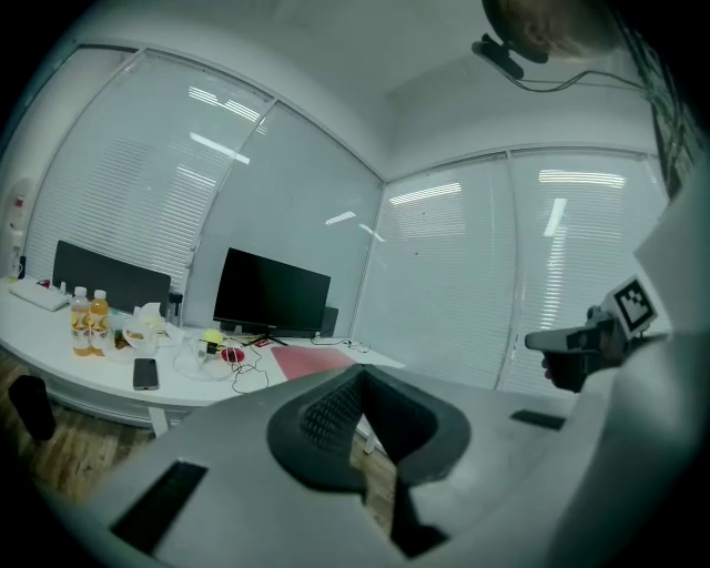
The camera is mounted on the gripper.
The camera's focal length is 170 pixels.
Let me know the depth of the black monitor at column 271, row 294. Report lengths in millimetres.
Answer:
845 mm
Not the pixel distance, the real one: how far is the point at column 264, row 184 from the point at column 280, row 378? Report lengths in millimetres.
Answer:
1087 mm
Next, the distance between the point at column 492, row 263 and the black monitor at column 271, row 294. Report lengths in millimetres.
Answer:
1284 mm
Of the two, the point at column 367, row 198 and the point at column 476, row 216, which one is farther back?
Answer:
the point at column 367, row 198
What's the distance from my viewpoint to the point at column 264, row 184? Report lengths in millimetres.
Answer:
891 mm
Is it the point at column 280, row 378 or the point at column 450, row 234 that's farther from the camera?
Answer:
the point at column 450, row 234
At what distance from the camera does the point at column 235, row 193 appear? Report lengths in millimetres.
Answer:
787 mm
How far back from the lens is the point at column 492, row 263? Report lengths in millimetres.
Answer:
844 mm
